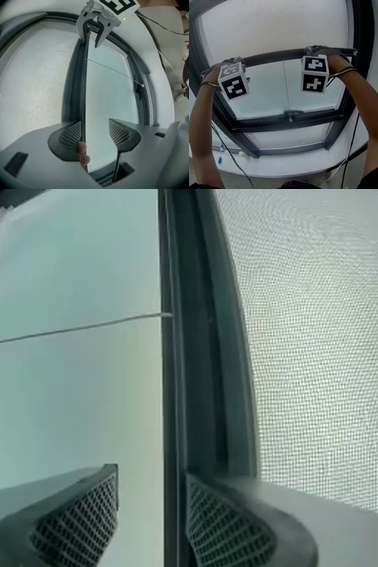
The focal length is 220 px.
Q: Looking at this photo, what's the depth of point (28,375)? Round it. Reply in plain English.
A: About 22cm from the camera.
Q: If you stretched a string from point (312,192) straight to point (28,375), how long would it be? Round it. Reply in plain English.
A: About 41cm, straight-line.
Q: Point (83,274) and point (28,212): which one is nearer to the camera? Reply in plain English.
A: It's point (83,274).
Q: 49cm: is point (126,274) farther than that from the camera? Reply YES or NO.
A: NO.
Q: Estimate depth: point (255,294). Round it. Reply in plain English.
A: Somewhere near 20cm.
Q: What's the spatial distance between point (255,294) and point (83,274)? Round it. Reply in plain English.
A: Roughly 20cm in a straight line.
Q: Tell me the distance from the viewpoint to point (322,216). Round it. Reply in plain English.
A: Roughly 20cm from the viewpoint.
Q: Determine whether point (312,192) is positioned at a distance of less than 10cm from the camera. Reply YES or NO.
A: NO.
